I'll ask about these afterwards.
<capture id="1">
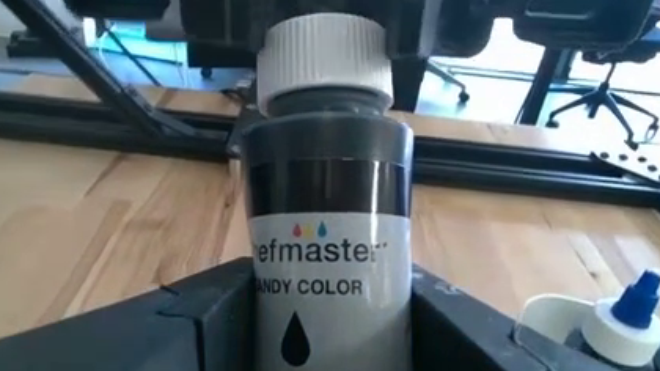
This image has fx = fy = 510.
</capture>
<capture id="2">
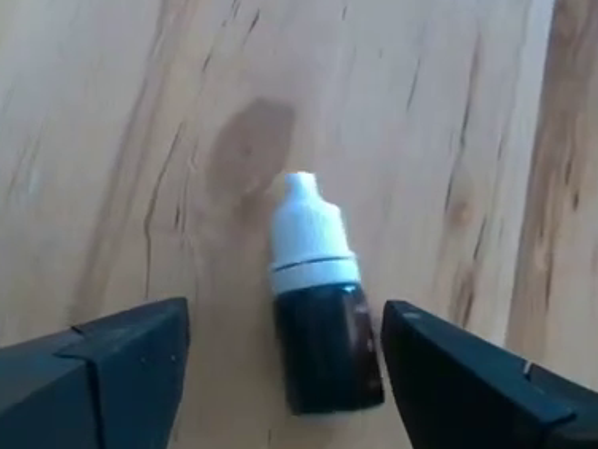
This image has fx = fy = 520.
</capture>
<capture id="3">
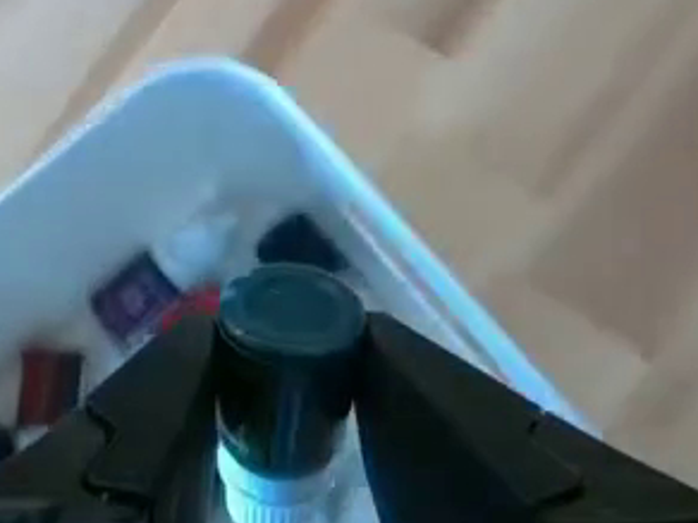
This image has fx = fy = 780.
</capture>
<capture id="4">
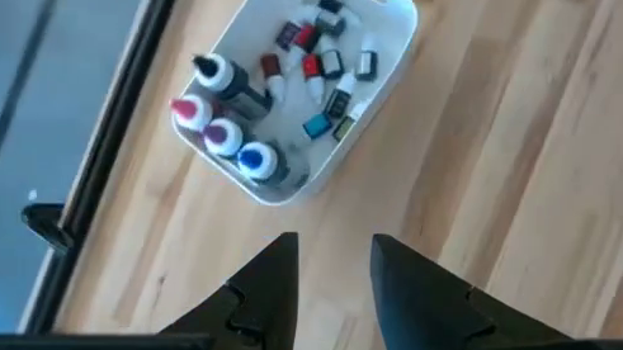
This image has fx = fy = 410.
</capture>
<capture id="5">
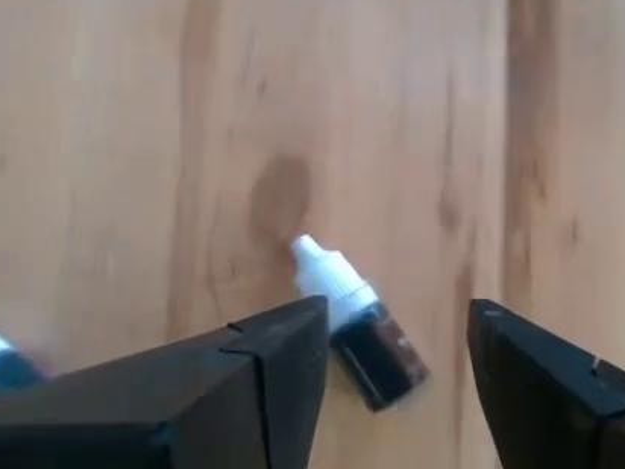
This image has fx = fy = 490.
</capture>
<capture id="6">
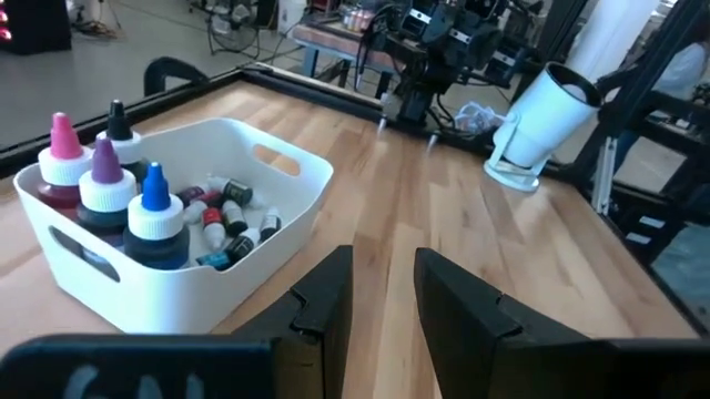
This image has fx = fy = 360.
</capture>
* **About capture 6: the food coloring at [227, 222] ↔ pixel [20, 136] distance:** 228.6 cm
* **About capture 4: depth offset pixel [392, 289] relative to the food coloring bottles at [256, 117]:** -32.4 cm
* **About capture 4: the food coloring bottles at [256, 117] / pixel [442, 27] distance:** 19.5 cm
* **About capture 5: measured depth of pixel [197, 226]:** 14.3 cm
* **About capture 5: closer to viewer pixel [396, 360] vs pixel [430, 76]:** pixel [396, 360]
